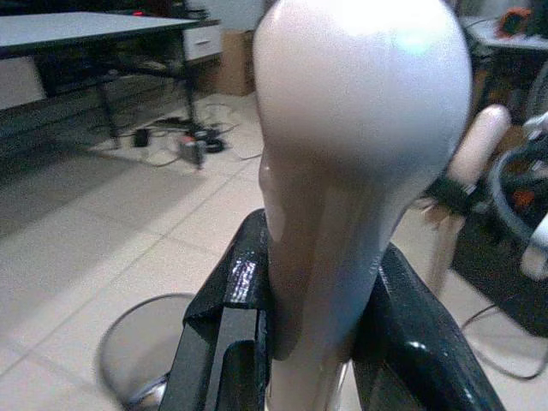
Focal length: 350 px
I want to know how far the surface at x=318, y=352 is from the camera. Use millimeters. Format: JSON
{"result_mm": 69}

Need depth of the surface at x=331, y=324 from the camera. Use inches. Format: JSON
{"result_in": 2.5}

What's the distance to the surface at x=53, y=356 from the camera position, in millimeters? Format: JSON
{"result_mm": 808}

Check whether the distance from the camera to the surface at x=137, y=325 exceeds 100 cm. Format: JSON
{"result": false}

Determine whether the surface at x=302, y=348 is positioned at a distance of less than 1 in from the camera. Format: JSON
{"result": false}

